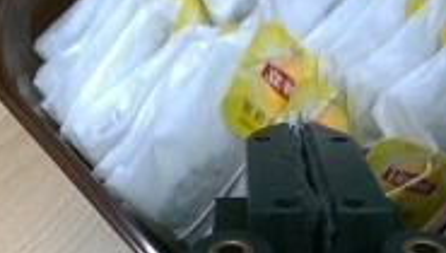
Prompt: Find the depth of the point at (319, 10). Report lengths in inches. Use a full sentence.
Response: The camera is separated from the point at (319, 10) by 6.0 in.

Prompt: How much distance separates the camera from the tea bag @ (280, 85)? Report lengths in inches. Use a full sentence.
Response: From the lens, the tea bag @ (280, 85) is about 5.4 in away.

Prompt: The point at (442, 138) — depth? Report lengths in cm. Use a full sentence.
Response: The estimated depth of the point at (442, 138) from the camera is 13.4 cm.

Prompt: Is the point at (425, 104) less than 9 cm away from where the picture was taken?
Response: No

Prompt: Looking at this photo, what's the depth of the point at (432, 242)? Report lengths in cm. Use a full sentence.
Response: From the viewpoint of this photo, the point at (432, 242) is 7.7 cm away.

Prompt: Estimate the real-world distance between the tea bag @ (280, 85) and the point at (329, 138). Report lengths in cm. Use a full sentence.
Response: The Euclidean distance from the tea bag @ (280, 85) to the point at (329, 138) measures 2.4 cm.

